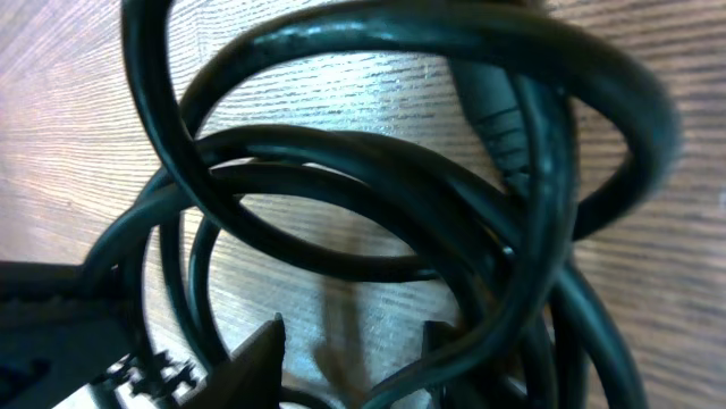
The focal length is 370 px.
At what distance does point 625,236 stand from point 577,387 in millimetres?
33

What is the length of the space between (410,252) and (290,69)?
0.068 metres

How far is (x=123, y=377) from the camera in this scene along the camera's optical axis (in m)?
0.088

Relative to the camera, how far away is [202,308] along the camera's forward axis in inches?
4.33

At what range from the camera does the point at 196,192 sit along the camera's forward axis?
0.071 m

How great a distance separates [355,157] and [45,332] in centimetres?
7.0

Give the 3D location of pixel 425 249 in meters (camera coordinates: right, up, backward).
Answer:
(0.014, -0.009, -0.075)

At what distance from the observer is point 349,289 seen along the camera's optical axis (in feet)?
0.391

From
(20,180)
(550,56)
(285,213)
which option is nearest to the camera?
(550,56)

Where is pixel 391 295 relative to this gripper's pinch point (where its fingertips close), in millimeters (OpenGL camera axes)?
(10, 7, -15)

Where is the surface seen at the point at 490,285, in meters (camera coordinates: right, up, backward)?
(0.025, -0.015, -0.069)

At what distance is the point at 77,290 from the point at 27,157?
33.9 cm

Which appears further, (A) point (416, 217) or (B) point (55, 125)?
(B) point (55, 125)

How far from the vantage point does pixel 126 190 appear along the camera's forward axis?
20.9 cm

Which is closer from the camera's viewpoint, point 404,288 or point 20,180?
point 404,288

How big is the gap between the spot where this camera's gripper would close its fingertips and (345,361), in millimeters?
38

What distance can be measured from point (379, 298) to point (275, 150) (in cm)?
6.0

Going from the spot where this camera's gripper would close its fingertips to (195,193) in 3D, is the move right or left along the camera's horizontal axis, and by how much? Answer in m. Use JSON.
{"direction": "left", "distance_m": 0.032}

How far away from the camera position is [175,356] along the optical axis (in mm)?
209

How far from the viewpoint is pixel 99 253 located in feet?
0.260

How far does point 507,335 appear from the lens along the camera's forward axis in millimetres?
67

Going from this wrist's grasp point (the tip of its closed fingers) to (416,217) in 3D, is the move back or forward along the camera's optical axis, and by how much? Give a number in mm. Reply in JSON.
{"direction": "back", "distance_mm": 25}

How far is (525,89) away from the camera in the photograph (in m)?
0.055

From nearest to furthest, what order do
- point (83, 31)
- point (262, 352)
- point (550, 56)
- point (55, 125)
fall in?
point (550, 56)
point (262, 352)
point (83, 31)
point (55, 125)

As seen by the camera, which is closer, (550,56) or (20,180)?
(550,56)

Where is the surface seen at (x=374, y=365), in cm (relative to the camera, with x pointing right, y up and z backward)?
(0.5, -5.2, -11.9)

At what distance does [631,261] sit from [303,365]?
114 mm
